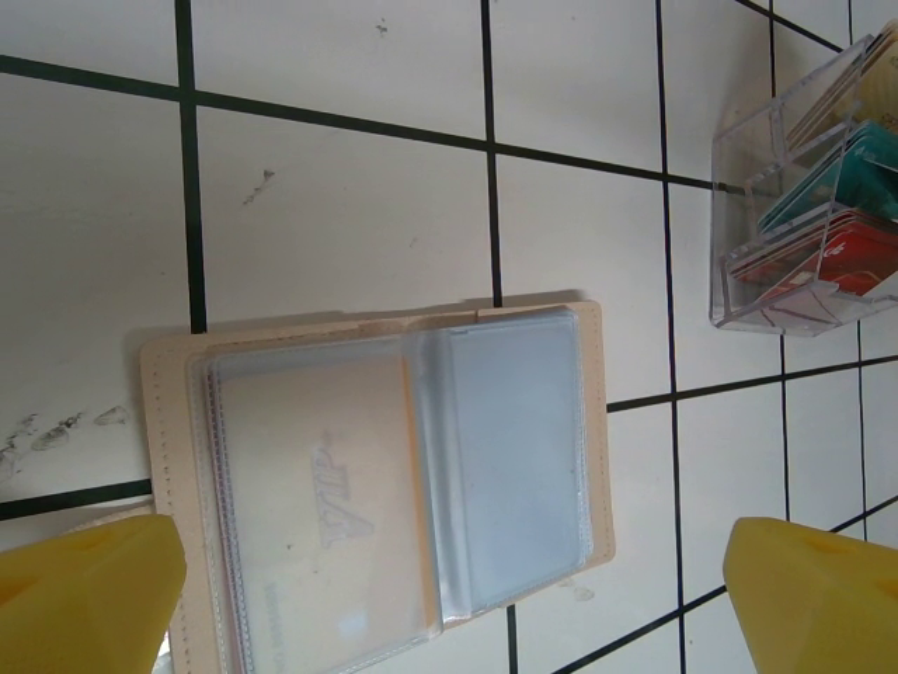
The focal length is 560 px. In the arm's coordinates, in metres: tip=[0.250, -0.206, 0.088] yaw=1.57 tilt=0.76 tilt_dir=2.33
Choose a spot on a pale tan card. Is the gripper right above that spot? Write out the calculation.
Pale tan card: pixel (316, 479)
Spot straight below the gripper: (303, 471)
Offset right in the picture ≈ 0.003 m
Offset up in the picture ≈ -0.002 m
Picture right, in the arm's axes = (cos(yaw), sin(yaw)) = (cos(1.57), sin(1.57)) = (0.001, 1.000)
Picture up, in the arm's axes = (-sin(yaw), cos(yaw)) = (-1.000, 0.001)
Move = offset right × picture right + offset up × picture up = 0.003 × (0.001, 1.000) + (-0.002) × (-1.000, 0.001) = (0.002, 0.003) m
Target = tip + move = (0.250, -0.206) + (0.002, 0.003) = (0.252, -0.203) m
Length of the move = √(0.002² + 0.003²) = 0.004 m
Lined up (within 0.02 m)? 0.004 < 0.02, so yes
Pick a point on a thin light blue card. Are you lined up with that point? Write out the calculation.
Thin light blue card: pixel (512, 450)
Spot straight below the gripper: (303, 471)
Offset right in the picture ≈ 0.073 m
Offset up in the picture ≈ 0.000 m
Picture right, in the arm's axes = (cos(yaw), sin(yaw)) = (cos(1.57), sin(1.57)) = (0.001, 1.000)
Picture up, in the arm's axes = (-sin(yaw), cos(yaw)) = (-1.000, 0.001)
Move = offset right × picture right + offset up × picture up = 0.073 × (0.001, 1.000) + 0.000 × (-1.000, 0.001) = (0.000, 0.073) m
Target = tip + move = (0.250, -0.206) + (0.000, 0.073) = (0.250, -0.133) m
Length of the move = √(0.000² + 0.073²) = 0.073 m
Lined up (within 0.02 m)? 0.073 ≥ 0.02, so no
